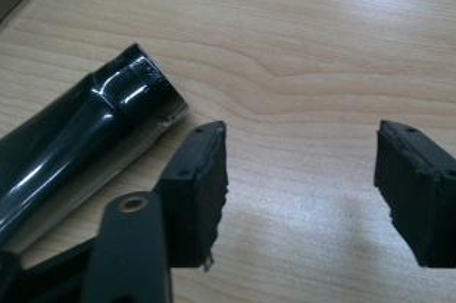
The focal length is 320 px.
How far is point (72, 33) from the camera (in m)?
0.196
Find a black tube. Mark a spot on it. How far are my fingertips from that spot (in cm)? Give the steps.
Where the fingertips would meet: pixel (299, 144), depth ≈ 11.2 cm
Black tube: pixel (40, 171), depth ≈ 12.4 cm
Ahead = object depth - fingertip depth = 12.4 - 11.2 = 1.2 cm
Right of the fingertips ≈ -10.0 cm
Down from the fingertips ≈ 1.1 cm
Distance = √(ahead² + right² + down²) = √(1.2² + (-10.0)² + 1.1²) = 10.1 cm
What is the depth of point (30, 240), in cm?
12.7
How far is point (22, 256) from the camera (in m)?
0.133
